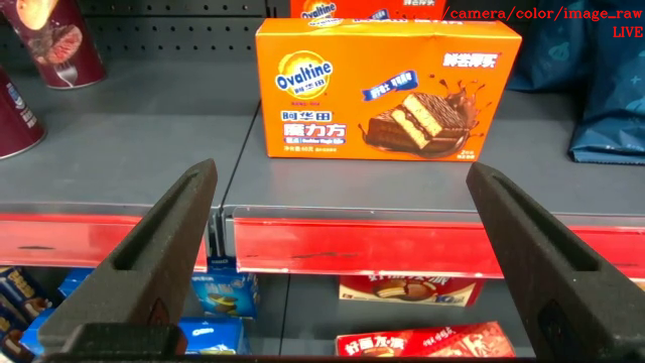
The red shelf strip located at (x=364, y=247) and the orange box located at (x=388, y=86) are 11.9 centimetres apart.
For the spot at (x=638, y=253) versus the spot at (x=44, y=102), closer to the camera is the spot at (x=638, y=253).
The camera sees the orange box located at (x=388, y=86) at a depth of 23.7 centimetres.
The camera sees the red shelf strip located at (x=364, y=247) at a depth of 24.1 centimetres.
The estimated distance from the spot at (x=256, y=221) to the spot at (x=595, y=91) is 31.6 centimetres.
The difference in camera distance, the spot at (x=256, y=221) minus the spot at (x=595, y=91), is -5.2 centimetres.
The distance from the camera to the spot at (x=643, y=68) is 25.5 centimetres.
